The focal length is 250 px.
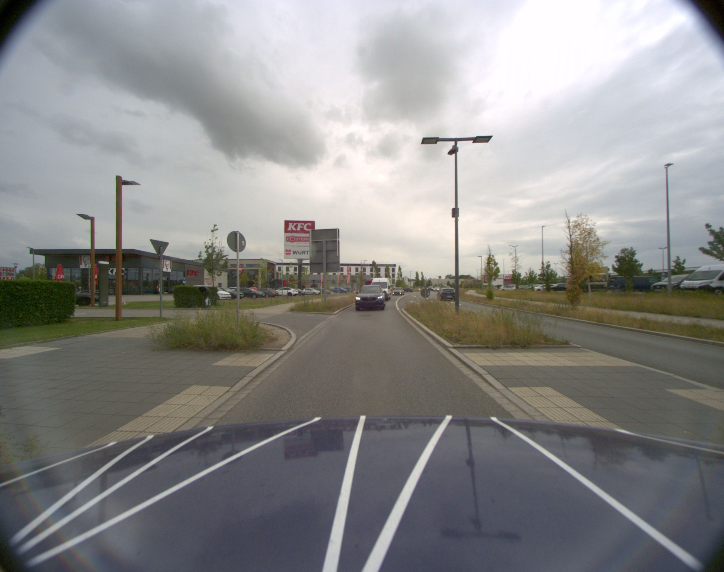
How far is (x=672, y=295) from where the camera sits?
19702mm

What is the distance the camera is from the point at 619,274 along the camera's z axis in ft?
79.6

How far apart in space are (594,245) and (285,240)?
63.4 m

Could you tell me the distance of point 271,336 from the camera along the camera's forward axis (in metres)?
8.49

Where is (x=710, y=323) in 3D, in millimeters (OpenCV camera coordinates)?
(14482, 1454, 10618)

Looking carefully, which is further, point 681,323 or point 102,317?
point 102,317

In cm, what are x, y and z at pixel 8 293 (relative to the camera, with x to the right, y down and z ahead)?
(-1081, 14, 775)

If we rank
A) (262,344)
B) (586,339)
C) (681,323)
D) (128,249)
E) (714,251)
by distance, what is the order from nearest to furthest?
(262,344) < (586,339) < (681,323) < (714,251) < (128,249)

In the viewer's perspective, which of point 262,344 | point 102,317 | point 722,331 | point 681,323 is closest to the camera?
point 262,344

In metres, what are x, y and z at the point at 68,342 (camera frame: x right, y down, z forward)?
(-7.77, 1.41, 6.69)

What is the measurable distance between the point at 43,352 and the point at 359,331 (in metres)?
8.00

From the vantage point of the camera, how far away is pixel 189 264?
155 ft

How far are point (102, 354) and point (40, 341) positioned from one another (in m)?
2.84

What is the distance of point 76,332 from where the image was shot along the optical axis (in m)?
8.04

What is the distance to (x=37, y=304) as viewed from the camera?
8460 millimetres

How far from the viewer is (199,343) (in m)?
5.96

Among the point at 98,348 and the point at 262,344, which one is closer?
the point at 262,344

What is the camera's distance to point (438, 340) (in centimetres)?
721

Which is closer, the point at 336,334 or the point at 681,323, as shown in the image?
the point at 336,334

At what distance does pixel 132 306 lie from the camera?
58.0ft

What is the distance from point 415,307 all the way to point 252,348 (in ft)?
33.3

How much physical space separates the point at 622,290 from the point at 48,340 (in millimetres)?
36952

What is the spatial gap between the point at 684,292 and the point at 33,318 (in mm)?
37772
